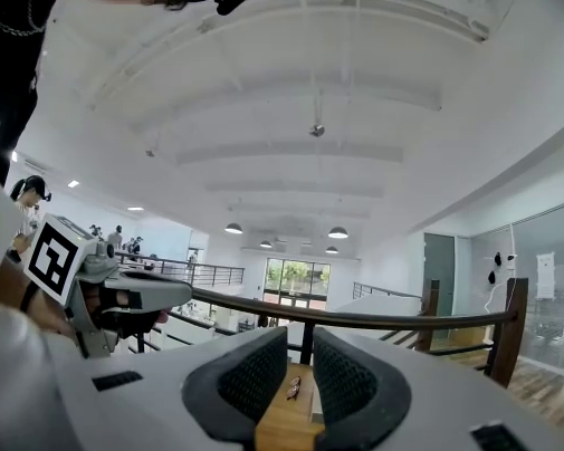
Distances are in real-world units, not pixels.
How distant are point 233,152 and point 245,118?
3.819ft

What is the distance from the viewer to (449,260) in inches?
109.75

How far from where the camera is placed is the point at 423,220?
7.249ft

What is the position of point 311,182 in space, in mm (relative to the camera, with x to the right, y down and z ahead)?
(855, -1305, 4989)

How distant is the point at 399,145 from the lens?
2859 millimetres

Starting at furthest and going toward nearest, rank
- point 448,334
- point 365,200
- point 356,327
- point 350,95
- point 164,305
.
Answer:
point 365,200
point 448,334
point 350,95
point 356,327
point 164,305

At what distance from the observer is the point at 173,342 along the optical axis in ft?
2.762

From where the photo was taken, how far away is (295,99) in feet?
8.170

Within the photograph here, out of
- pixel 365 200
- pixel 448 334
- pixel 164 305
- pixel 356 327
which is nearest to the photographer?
pixel 164 305

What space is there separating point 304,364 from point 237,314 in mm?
9501

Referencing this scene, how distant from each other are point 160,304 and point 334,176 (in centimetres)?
478.8

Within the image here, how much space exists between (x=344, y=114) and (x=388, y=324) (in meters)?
3.133

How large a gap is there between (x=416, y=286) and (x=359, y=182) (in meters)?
3.075

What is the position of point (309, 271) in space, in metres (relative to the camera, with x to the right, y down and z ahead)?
(1.141, 1.909, 6.700)

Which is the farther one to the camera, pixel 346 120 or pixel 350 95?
pixel 346 120

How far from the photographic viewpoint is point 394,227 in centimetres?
346.6

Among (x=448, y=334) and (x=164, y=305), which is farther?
(x=448, y=334)

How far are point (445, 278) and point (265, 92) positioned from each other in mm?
5160

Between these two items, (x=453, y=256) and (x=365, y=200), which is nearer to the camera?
(x=453, y=256)

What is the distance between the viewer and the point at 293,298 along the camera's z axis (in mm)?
6456

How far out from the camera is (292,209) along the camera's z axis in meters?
6.256

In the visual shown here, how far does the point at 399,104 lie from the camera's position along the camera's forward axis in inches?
78.94

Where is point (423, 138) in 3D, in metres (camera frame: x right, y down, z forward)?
(2.343, -1.558, 2.169)
